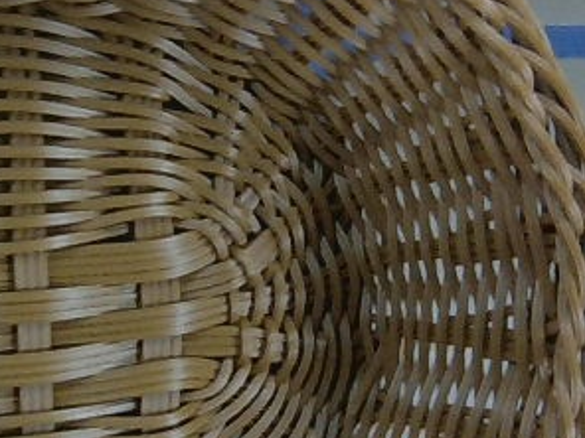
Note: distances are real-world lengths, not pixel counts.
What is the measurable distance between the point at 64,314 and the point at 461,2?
122mm

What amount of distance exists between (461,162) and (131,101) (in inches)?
3.39

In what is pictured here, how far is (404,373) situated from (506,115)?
0.261ft

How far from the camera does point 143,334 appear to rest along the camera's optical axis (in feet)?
0.792

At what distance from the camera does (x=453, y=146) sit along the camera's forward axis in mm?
237

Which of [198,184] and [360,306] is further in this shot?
[360,306]

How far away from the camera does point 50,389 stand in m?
0.233

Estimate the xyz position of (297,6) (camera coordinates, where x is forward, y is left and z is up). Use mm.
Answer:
(232, -1, 52)

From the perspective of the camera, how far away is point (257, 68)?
9.91 inches

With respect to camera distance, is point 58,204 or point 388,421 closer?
point 58,204

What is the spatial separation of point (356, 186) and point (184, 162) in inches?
1.94

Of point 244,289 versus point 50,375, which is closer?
point 50,375

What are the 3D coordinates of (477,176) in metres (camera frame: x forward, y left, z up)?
(0.234, -0.045, 0.010)

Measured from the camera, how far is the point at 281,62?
246 millimetres

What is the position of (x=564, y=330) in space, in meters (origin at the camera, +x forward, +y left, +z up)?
(0.221, -0.064, -0.026)

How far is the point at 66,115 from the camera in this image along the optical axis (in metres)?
0.234

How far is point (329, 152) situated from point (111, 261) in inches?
2.70

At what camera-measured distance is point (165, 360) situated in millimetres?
244

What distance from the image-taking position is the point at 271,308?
0.257 metres

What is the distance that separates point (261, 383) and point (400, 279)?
4.9cm

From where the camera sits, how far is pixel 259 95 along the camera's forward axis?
257 mm
